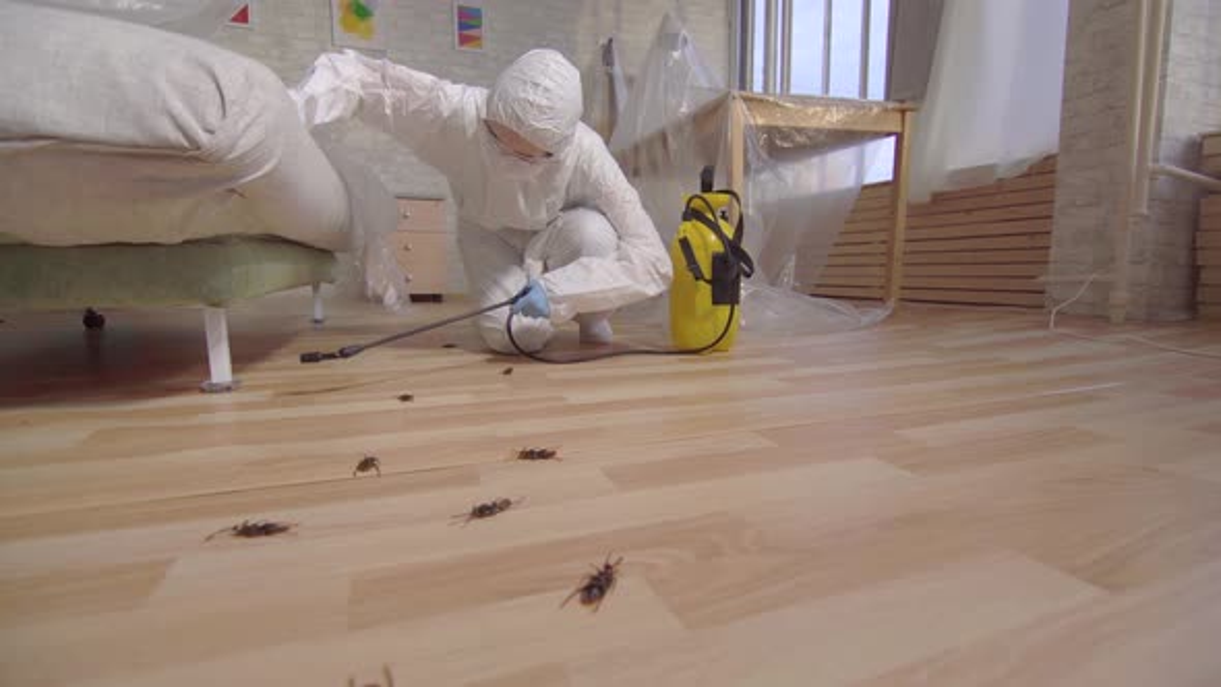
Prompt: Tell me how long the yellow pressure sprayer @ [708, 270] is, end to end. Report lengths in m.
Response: About 0.417 m

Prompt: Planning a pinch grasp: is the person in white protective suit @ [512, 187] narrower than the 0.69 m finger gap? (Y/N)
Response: Y

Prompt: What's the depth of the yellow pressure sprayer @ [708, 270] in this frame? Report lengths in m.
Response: About 1.623 m

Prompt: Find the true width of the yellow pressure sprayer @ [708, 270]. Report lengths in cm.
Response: About 18.2 cm

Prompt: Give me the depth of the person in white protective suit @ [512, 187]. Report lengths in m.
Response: About 1.621 m

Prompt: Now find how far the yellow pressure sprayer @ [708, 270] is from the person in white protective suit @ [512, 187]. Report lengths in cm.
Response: About 48.7 cm

